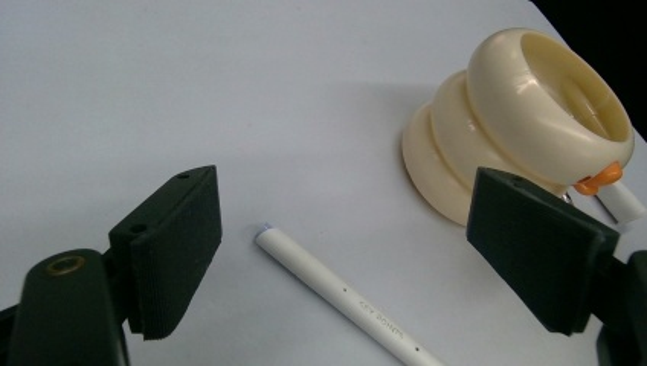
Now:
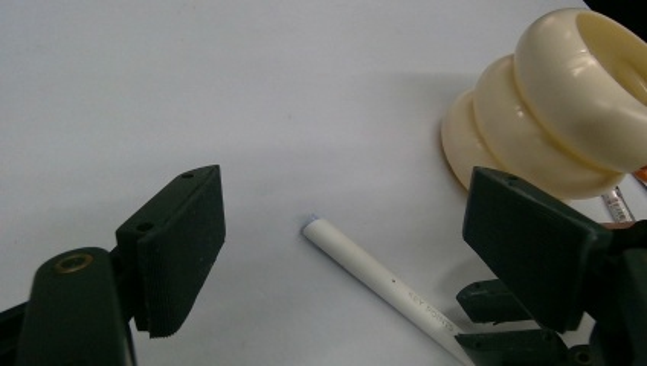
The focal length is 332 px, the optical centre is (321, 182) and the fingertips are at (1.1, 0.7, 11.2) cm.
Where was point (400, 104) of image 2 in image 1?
[363, 115]
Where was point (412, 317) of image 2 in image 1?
[363, 326]
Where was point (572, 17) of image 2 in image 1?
[518, 37]
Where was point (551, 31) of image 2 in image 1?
[500, 49]
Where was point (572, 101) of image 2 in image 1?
[517, 117]
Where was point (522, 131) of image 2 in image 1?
[474, 144]
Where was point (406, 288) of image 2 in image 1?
[358, 297]
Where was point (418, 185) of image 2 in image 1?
[378, 195]
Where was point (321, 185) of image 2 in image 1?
[277, 193]
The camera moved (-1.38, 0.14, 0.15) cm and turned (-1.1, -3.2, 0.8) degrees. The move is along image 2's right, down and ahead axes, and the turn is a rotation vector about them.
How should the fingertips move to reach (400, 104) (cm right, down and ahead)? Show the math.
In image 1: (363, 115)
Lens distortion: small
With the camera's turn undone = (363, 115) rotated by (1.1, 3.2, -0.8) degrees = (381, 107)
Disparity in x = 381 - 400 = -19 px
Pixels from centre = 381 - 321 = 60 px
Depth = (focal length · move right - pixels from centre · move ahead) / disparity = (332 · (-1.38) - 60 · 0.15) / (-19) = (-458.16 - 9) / (-19) = -467.16 / (-19) = 24.6 cm
Right of the camera = (x - centre x) · depth / focal length = (400 - 321) · 24.6 / 332 = 5.9 cm
Down from the camera = (y - centre y) · depth / focal length = (104 - 182) · 24.6 / 332 = -5.8 cm
Offset = (right, down, depth) - fingertips = (5.9, -5.8, 24.6) - (1.1, 0.7, 11.2) = (4.8, -6.5, 13.4) cm
Is that point where the fingertips would close? no
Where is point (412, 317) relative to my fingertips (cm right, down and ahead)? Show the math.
In image 1: (363, 326)
Lens distortion: small
With the camera's turn undone = (363, 326) rotated by (1.1, 3.2, -0.8) degrees = (384, 319)
Disparity in x = 384 - 412 = -28 px
Pixels from centre = 384 - 321 = 63 px
Depth = (focal length · move right - pixels from centre · move ahead) / disparity = (332 · (-1.38) - 63 · 0.15) / (-28) = (-458.16 - 9.45) / (-28) = -467.61 / (-28) = 16.7 cm
Right of the camera = (x - centre x) · depth / focal length = (412 - 321) · 16.7 / 332 = 4.6 cm
Down from the camera = (y - centre y) · depth / focal length = (317 - 182) · 16.7 / 332 = 6.8 cm
Offset = (right, down, depth) - fingertips = (4.6, 6.8, 16.7) - (1.1, 0.7, 11.2) = (3.5, 6.1, 5.5) cm
Is that point where the fingertips would close? no
